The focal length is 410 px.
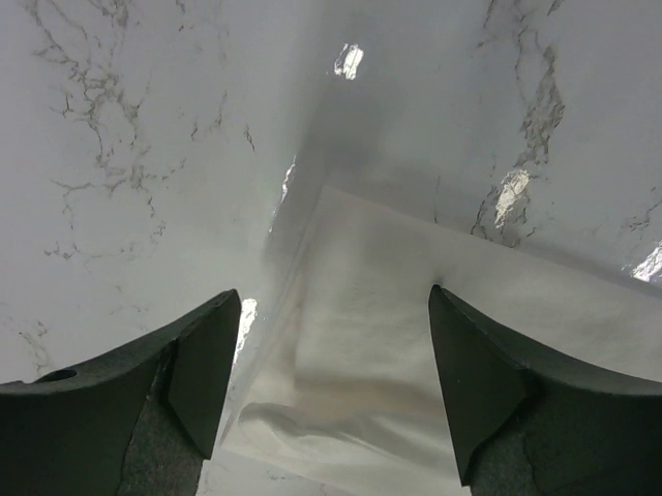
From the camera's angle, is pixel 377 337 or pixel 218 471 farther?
pixel 218 471

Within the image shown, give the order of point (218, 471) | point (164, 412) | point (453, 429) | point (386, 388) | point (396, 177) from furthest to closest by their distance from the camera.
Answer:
point (218, 471)
point (386, 388)
point (396, 177)
point (453, 429)
point (164, 412)

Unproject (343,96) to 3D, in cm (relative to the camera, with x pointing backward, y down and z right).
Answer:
(-13.2, -5.0, 0.2)

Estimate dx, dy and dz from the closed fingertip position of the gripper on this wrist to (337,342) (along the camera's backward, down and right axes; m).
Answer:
(-0.032, 0.023, 0.002)

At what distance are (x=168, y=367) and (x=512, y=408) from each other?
0.072 metres

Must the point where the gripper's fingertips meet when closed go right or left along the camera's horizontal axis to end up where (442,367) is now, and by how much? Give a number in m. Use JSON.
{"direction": "right", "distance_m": 0.036}

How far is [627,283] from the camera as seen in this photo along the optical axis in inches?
5.69

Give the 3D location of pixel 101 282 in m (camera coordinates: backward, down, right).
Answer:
(-0.193, 0.016, -0.113)

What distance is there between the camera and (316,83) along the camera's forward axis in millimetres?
132

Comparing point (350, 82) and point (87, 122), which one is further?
point (87, 122)

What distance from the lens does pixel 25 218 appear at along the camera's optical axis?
0.183 metres

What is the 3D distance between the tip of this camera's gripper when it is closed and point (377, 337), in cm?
3.8

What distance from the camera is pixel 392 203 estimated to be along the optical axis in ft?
0.481

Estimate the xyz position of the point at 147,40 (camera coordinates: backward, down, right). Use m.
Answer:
(-0.135, -0.071, -0.064)

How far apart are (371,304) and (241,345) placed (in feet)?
0.230

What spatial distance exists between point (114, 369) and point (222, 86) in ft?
0.327

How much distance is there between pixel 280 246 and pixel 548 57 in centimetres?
11.1

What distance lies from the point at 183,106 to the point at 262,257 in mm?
64

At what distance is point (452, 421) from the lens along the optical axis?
12.1cm

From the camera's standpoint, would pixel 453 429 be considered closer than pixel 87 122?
Yes

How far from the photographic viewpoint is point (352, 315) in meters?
0.174

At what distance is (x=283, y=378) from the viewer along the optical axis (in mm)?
198

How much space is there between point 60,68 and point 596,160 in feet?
0.616

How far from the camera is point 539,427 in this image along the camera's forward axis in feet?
0.226

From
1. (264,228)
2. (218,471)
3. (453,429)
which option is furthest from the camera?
(218,471)

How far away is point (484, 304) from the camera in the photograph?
0.159m

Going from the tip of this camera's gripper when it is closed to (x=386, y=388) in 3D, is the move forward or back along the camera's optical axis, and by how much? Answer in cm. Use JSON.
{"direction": "forward", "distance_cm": 3.5}
